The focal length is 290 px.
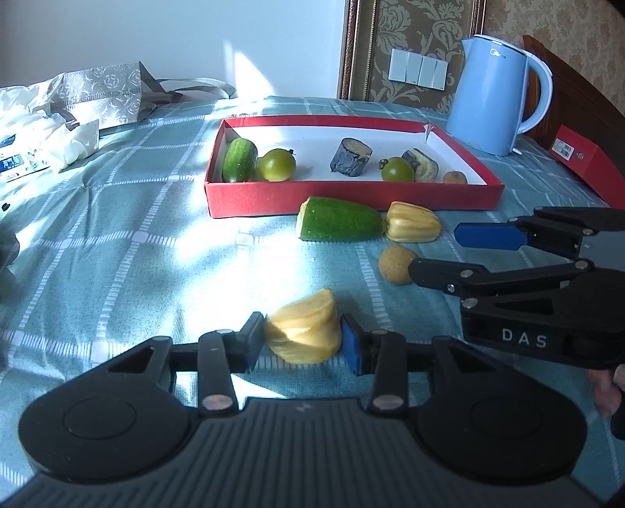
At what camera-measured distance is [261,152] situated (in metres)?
0.341

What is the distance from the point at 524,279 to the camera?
3.89 inches

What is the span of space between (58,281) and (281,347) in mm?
193

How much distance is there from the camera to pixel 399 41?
573mm

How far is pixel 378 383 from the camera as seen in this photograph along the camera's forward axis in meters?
0.069

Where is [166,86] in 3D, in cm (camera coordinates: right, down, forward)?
(-29.1, -34.3, 50.3)

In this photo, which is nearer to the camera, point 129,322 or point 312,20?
point 129,322

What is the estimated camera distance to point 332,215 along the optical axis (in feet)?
0.691

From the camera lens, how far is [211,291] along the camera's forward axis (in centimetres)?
18.5

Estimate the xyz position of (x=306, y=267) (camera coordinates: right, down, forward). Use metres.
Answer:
(0.003, 0.014, 0.210)

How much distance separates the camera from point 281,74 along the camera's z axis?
2.247 feet

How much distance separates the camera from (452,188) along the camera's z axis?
10.04 inches

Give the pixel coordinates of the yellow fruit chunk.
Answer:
(302, 332)

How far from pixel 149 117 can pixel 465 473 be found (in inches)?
23.59

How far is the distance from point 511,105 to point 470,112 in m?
0.091

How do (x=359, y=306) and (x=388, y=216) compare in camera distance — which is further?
(x=388, y=216)

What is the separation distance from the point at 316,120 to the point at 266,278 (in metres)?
0.270

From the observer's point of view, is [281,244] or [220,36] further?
[220,36]
